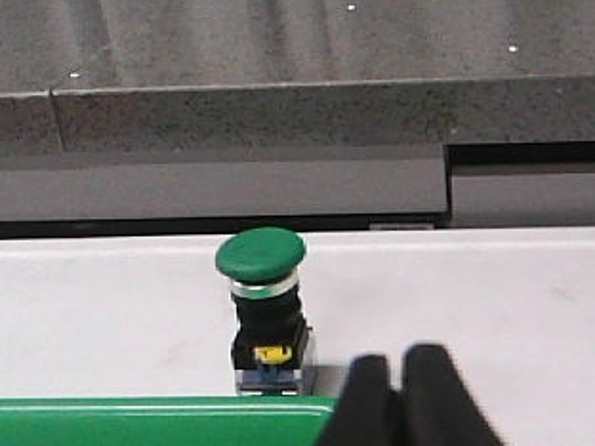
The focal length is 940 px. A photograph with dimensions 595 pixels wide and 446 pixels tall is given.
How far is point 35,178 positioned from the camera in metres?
0.599

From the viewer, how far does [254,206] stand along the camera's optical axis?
587mm

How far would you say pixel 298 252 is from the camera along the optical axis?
402 mm

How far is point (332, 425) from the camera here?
0.095 m

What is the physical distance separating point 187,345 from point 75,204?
0.163 meters

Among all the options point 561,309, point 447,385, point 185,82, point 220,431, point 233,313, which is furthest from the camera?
point 185,82

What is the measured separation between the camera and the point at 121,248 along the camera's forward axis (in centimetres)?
58.8

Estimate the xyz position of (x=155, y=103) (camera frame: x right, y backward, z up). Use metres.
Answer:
(-0.081, -0.545, 0.068)

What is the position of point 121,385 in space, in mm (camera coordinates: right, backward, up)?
(-83, -464, -77)

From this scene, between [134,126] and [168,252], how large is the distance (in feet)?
0.258

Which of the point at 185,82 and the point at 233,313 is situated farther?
the point at 185,82

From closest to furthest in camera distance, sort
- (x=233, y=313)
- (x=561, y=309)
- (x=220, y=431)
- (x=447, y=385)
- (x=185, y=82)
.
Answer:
(x=447, y=385), (x=220, y=431), (x=561, y=309), (x=233, y=313), (x=185, y=82)

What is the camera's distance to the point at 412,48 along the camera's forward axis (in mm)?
564

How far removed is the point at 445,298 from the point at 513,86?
0.121 meters

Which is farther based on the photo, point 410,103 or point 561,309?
point 410,103

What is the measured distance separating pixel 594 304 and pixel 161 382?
8.60 inches

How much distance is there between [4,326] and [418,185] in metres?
0.242

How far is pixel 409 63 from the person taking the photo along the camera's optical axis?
0.539 m

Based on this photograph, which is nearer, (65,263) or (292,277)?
(292,277)

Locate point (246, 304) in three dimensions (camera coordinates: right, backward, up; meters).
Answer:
(-0.021, -0.401, -0.034)

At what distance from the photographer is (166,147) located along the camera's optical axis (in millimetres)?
558

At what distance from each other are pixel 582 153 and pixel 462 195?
0.075 metres

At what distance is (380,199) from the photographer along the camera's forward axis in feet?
1.866
